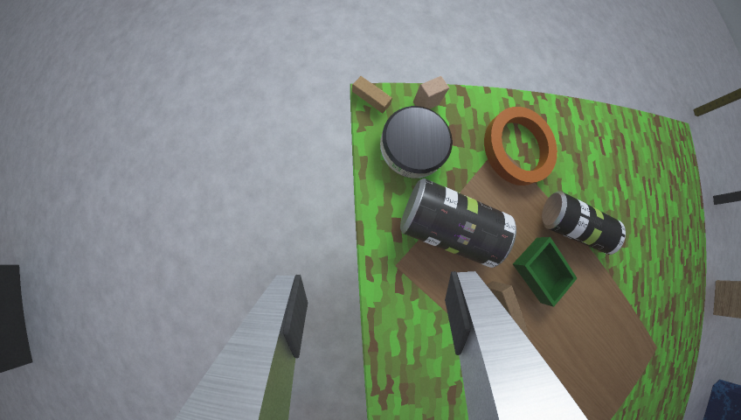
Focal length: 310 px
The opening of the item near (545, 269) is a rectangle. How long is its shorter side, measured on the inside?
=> 4.3cm
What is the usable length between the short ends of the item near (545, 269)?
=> 6.6cm
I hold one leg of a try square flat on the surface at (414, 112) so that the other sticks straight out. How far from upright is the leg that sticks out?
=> 2°
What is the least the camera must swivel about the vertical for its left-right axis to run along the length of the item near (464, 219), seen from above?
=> 21°
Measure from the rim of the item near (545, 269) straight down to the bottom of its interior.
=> 2.8cm
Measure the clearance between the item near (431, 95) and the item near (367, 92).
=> 3.0cm
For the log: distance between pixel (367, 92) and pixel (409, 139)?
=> 8.3cm
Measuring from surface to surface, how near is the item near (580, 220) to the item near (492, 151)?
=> 2.4cm
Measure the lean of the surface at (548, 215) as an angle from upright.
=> 0°
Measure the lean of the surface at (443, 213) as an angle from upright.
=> 86°
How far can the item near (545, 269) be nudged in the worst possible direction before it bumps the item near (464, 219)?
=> 4.0cm
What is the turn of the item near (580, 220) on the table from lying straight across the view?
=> 19°
